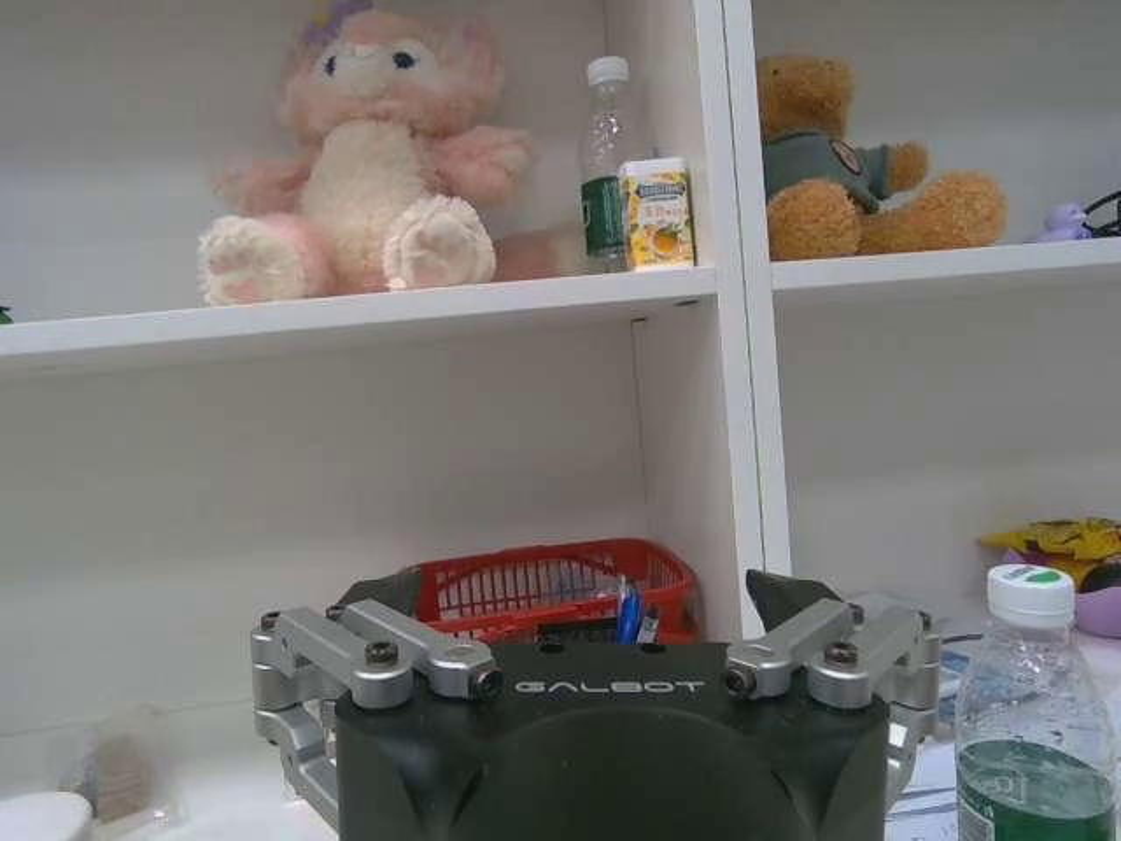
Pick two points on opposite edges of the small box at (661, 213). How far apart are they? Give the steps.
True span ~ 4.6 cm
Endpoints: (623, 217), (690, 211)
Span in the image = sqrt((690 - 623)**2 + (217 - 211)**2) = 67 px
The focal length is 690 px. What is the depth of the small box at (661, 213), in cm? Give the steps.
Distance from the camera = focal length * true span / span in the image = 690 * 4.6 / 67 = 47.4 cm
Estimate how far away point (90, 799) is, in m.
0.49
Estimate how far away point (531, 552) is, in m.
0.67
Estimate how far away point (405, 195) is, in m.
0.51
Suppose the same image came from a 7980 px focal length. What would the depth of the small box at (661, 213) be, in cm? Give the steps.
Distance from the camera = focal length * true span / span in the image = 7980 * 4.6 / 67 = 547.9 cm
